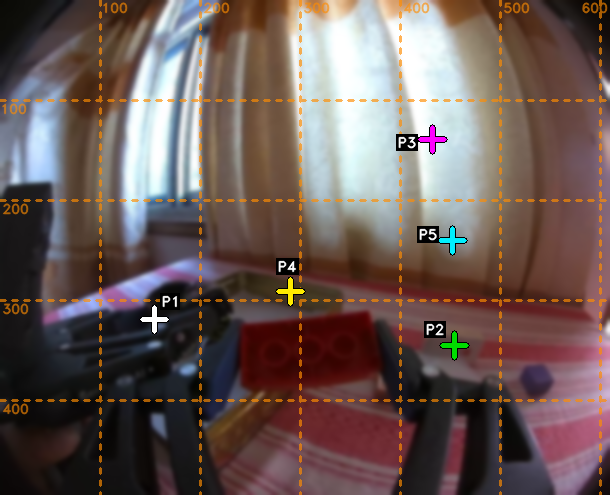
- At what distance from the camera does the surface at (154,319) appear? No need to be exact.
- 15 centimetres.
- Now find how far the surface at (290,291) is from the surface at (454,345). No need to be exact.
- 26 centimetres.
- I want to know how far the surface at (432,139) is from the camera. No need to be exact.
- 37 centimetres.
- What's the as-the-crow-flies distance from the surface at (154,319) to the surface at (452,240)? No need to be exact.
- 50 centimetres.
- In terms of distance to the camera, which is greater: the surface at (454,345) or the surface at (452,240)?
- The surface at (452,240).
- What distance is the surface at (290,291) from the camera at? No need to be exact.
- 38 centimetres.
